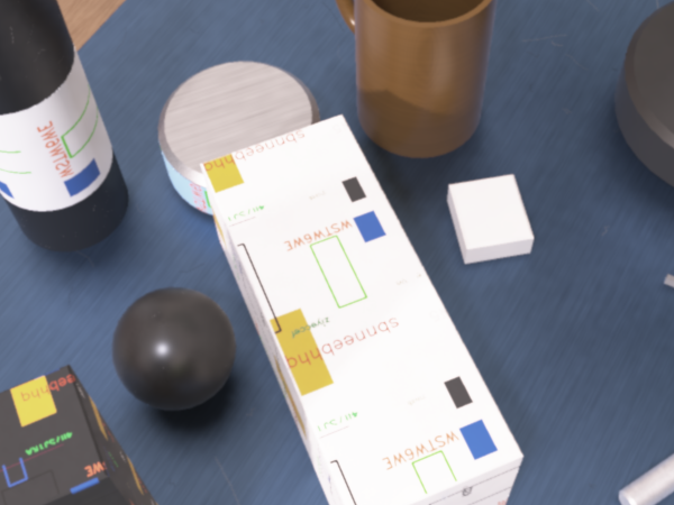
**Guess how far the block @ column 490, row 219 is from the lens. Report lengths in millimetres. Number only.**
515

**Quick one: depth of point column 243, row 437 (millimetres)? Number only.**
480

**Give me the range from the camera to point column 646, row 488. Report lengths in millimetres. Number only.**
448

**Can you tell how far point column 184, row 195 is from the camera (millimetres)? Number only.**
539

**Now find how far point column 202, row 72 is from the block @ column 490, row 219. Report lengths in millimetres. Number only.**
172

